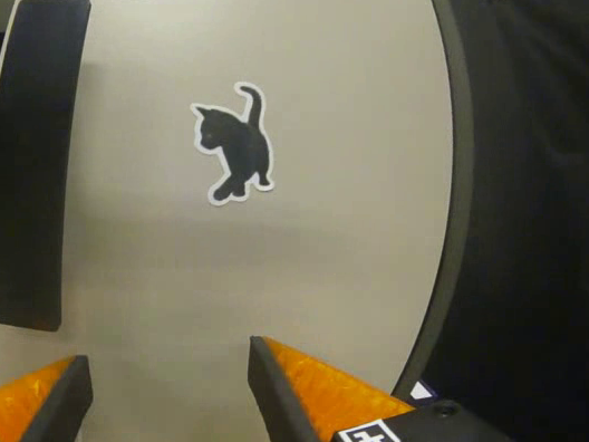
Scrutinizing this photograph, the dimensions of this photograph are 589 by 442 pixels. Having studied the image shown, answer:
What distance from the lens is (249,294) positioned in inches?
6.37

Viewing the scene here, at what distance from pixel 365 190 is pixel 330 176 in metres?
0.021

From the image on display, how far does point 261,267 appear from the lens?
0.162 meters

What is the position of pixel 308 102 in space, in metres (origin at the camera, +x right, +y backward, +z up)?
(0.010, -0.160, 0.062)

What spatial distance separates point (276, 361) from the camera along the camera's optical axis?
13.3cm

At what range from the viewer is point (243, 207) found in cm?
15.5

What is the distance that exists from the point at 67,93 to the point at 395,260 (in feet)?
0.574

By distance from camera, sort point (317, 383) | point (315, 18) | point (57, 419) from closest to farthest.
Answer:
point (57, 419) < point (317, 383) < point (315, 18)

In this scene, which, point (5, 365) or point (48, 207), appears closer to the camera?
point (48, 207)

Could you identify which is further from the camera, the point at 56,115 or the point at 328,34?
the point at 328,34

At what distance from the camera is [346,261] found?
0.177 metres

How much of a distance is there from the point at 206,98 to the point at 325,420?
14.5cm

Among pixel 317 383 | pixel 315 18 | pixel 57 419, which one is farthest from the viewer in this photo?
pixel 315 18

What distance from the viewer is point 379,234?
182mm

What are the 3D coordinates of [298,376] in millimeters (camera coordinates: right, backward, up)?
(6, -122, -64)

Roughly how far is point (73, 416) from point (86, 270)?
0.244ft

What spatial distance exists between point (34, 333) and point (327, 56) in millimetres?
214

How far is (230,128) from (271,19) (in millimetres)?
69

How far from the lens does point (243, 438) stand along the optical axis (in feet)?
0.588

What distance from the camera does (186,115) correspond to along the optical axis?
141 millimetres

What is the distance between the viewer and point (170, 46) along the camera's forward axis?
0.135 meters

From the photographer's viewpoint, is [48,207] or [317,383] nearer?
[48,207]

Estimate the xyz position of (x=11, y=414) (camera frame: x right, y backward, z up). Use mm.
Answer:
(-77, -68, -72)
